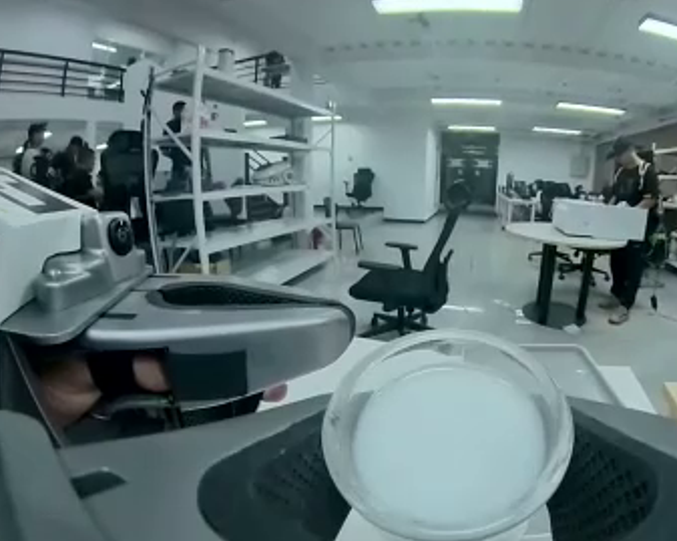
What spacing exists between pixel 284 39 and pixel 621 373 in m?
4.58

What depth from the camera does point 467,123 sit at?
4913 mm

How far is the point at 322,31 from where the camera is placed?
317.7 cm

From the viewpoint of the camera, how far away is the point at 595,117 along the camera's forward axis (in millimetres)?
3721

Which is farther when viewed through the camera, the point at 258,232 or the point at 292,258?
the point at 292,258

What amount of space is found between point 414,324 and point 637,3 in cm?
333.1

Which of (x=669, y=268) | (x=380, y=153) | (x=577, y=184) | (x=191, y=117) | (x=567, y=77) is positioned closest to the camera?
(x=191, y=117)

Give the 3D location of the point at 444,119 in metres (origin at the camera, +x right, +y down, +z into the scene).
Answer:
(1.856, -2.879, 5.079)

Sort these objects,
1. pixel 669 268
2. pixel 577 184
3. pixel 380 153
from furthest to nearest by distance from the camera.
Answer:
pixel 380 153 → pixel 577 184 → pixel 669 268

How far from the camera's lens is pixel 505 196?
502.0 centimetres

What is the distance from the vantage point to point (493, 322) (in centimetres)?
212.8

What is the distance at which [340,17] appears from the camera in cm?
277.9

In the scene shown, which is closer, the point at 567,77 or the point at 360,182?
the point at 567,77

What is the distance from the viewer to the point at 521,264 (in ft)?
11.21

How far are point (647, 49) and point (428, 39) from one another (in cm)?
270.2

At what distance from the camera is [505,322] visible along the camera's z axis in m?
2.08

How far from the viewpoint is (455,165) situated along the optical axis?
533.9cm

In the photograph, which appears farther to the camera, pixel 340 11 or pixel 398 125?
pixel 398 125

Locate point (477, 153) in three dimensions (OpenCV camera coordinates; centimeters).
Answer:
(252.1, -225.5, 507.6)

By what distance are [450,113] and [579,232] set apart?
4.30 m

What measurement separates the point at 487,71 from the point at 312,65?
8.423 ft

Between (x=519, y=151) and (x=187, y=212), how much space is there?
17.392 feet

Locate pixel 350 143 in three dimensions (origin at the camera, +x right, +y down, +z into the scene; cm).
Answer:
(14.8, -260.6, 611.7)
